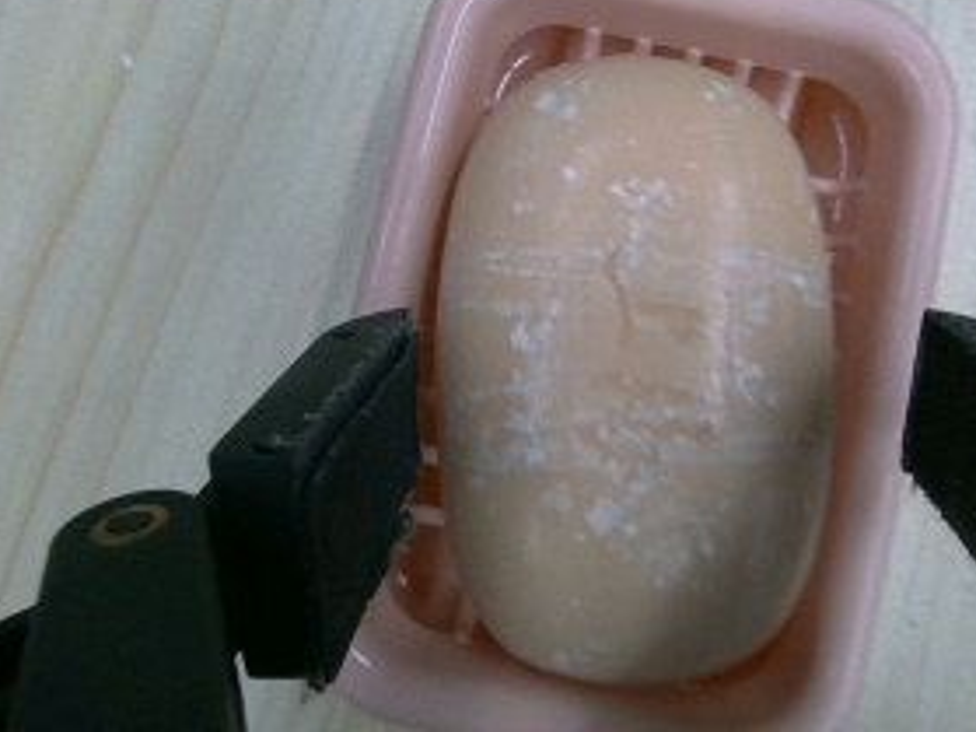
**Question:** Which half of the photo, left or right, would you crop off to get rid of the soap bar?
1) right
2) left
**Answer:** 1

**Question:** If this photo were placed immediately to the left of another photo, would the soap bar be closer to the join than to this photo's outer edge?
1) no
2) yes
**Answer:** 2

